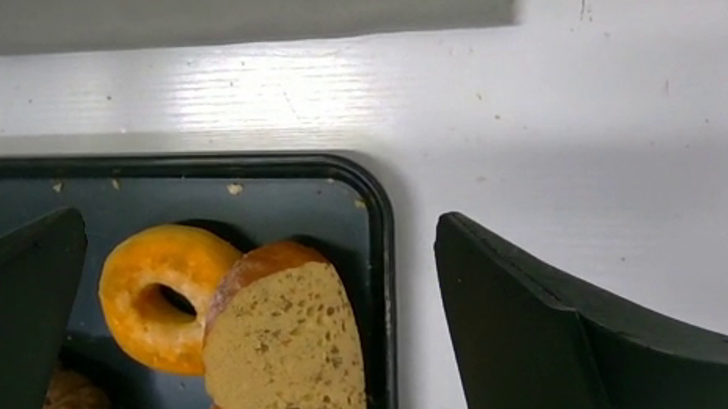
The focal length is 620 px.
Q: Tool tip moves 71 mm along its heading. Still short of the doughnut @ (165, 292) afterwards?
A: yes
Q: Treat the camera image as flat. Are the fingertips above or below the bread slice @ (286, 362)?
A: The fingertips appear above the bread slice @ (286, 362) in the camera image.
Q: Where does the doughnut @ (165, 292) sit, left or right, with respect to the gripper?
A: I'm going with left.
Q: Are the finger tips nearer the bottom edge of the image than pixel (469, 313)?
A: No.
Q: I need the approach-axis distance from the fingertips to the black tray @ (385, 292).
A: 67 mm in the pointing direction.
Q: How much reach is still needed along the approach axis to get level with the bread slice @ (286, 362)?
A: 37 mm.
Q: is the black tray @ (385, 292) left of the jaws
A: no
